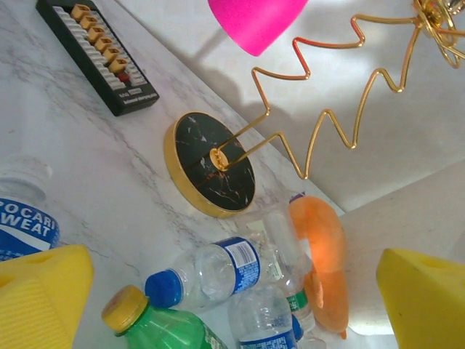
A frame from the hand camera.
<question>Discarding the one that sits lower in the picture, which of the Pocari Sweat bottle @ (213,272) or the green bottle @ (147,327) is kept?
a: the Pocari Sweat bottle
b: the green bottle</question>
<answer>a</answer>
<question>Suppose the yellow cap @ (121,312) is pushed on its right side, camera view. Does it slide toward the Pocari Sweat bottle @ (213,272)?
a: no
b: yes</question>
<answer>a</answer>
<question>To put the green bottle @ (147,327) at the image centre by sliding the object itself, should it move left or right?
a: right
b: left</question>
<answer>a</answer>
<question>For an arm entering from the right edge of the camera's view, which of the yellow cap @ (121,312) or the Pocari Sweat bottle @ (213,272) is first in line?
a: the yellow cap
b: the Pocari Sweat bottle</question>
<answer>b</answer>
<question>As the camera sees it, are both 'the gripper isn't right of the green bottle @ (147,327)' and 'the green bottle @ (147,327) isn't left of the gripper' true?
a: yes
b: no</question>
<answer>b</answer>
